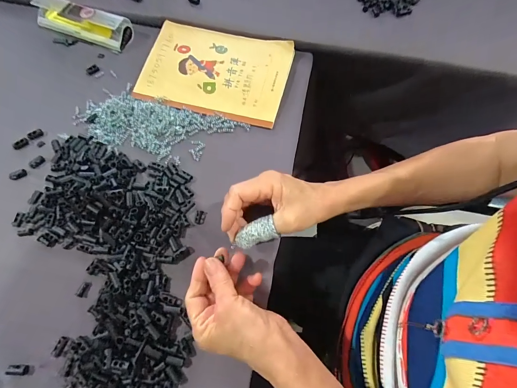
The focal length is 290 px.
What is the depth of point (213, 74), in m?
0.413
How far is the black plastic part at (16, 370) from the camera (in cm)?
29.1
